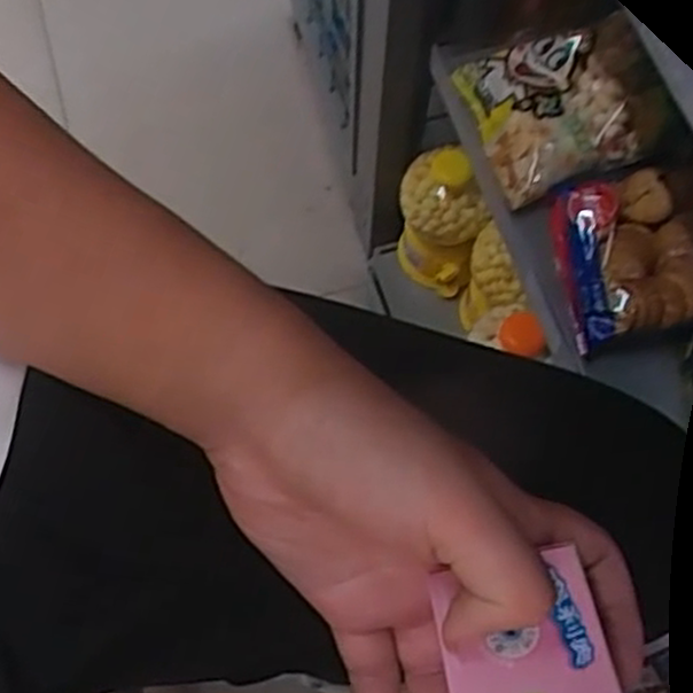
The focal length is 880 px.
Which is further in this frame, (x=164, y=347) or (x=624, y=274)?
(x=624, y=274)

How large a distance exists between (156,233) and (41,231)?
3.5cm

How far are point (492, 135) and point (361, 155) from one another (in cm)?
33.6

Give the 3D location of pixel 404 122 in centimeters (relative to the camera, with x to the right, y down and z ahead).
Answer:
(5.7, -22.0, 86.6)

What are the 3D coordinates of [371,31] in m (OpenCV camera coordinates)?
(0.022, -0.278, 0.779)

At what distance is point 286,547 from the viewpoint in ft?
0.976

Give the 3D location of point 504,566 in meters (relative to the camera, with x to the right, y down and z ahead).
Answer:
(0.044, 0.061, 0.245)

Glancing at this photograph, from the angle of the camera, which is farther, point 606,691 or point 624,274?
point 624,274

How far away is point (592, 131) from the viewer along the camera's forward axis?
0.573m

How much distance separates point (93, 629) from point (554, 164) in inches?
16.35

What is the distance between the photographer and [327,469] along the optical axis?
0.257 metres

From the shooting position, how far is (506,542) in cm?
25.0

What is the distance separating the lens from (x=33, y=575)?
280mm

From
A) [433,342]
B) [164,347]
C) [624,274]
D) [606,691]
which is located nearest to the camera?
[606,691]

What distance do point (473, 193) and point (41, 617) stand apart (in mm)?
558

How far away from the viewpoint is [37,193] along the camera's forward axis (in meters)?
0.265

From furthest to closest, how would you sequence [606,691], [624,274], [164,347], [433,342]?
[624,274] > [433,342] > [164,347] > [606,691]

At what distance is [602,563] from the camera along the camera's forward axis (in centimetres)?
30.2

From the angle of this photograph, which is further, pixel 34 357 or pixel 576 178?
pixel 576 178

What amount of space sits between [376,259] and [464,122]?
0.912 ft

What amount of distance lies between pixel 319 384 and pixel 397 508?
4.5cm

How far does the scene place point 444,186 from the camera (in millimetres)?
747

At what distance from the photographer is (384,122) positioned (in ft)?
2.891
